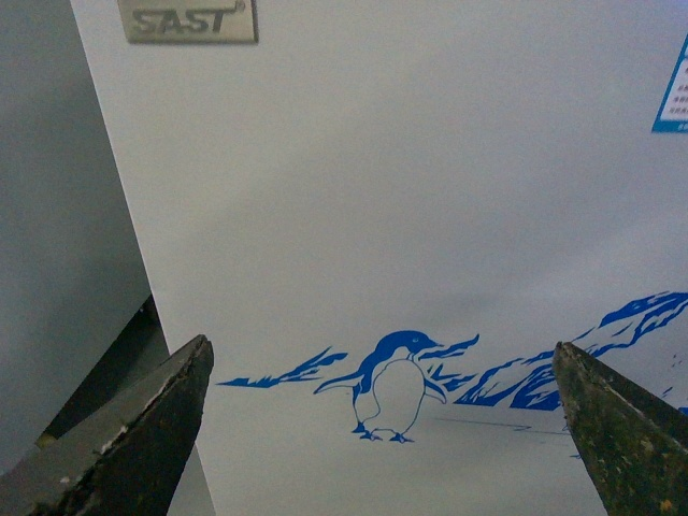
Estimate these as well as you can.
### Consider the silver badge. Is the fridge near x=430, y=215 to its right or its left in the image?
Right

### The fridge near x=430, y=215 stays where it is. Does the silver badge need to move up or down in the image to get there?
Down

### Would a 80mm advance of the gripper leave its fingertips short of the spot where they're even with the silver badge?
Yes

